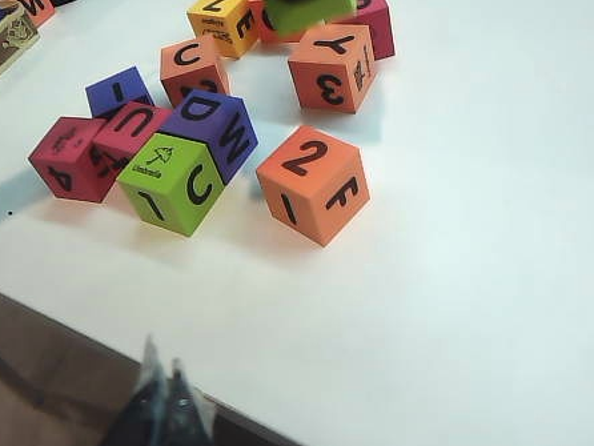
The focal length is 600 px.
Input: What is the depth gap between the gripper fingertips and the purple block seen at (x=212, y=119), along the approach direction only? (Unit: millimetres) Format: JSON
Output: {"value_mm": 339}
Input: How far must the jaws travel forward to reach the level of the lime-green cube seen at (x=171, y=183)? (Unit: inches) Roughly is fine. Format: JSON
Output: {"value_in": 11}
